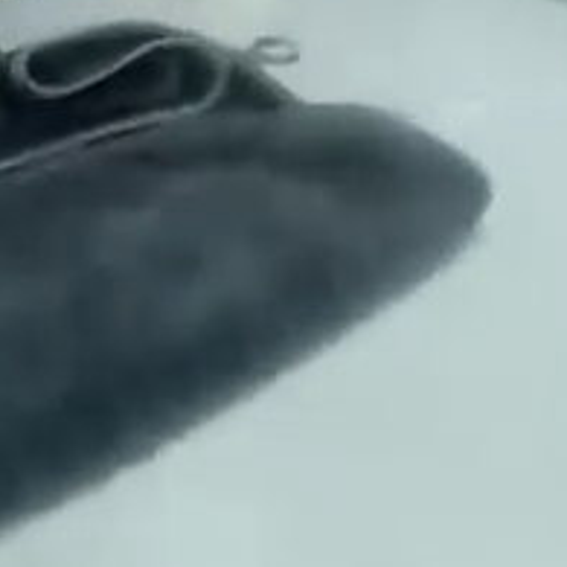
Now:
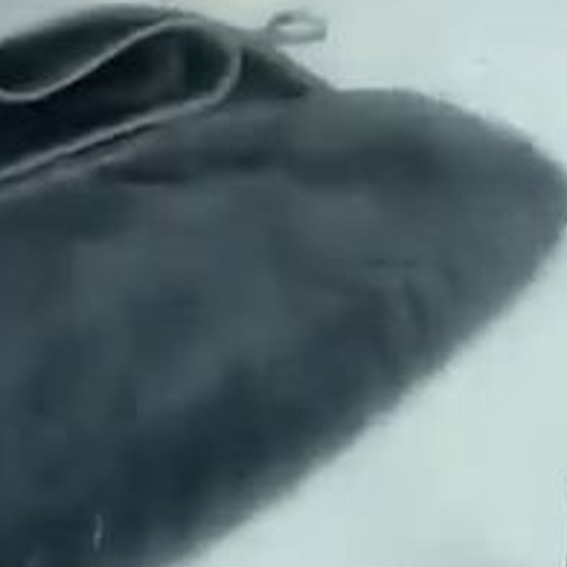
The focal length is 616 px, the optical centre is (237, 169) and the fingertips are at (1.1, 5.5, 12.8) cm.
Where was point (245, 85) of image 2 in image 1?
[230, 96]
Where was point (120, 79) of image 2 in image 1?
[129, 84]
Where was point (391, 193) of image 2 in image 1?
[343, 186]
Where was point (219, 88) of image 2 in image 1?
[208, 98]
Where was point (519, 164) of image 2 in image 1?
[444, 167]
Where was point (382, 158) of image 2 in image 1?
[339, 159]
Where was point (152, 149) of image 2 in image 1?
[154, 143]
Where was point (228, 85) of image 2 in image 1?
[215, 95]
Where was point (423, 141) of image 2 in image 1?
[371, 146]
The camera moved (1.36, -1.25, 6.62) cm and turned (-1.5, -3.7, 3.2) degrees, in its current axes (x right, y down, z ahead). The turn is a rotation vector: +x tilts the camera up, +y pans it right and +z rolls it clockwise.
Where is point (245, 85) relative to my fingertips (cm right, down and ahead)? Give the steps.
Match in image 1: (230, 96)
Lens distortion: small
Corrected for the turn = (230, 96) rotated by (1.5, 3.7, -3.2) degrees = (265, 79)
Shift in x = 265 − 245 = 20 px
Pixels from centre = 265 − 237 = 28 px
Depth = (focal length × move right − pixels from centre × move ahead) ÷ shift = (616 × 1.36 − 28 × 6.62) ÷ 20 = (837.76 − 185.36) ÷ 20 = 652.4 ÷ 20 = 32.6 cm
Right of the camera = (x − centre x) × depth ÷ focal length = (245 − 237) × 32.6 ÷ 616 = 0.4 cm
Down from the camera = (y − centre y) × depth ÷ focal length = (85 − 169) × 32.6 ÷ 616 = -4.4 cm
From the fingertips = (right, down, depth) − fingertips = (0.4, -4.4, 32.6) − (1.1, 5.5, 12.8) = (-0.7, -9.9, 19.8) cm
Between the fingers? no
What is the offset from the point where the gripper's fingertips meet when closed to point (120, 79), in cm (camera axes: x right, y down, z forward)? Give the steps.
Match in image 1: (129, 84)
Lens distortion: small
Corrected for the turn = (129, 84) rotated by (1.5, 3.7, -3.2) degrees = (164, 73)
Shift in x = 164 − 120 = 44 px
Pixels from centre = 164 − 237 = -73 px
Depth = (focal length × move right − pixels from centre × move ahead) ÷ shift = (616 × 1.36 − (-73) × 6.62) ÷ 44 = (837.76 − (-483.26)) ÷ 44 = 1321.02 ÷ 44 = 30.0 cm
Right of the camera = (x − centre x) × depth ÷ focal length = (120 − 237) × 30.0 ÷ 616 = -5.7 cm
Down from the camera = (y − centre y) × depth ÷ focal length = (79 − 169) × 30.0 ÷ 616 = -4.4 cm
From the fingertips = (right, down, depth) − fingertips = (-5.7, -4.4, 30.0) − (1.1, 5.5, 12.8) = (-6.8, -9.9, 17.2) cm
Between the fingers? no
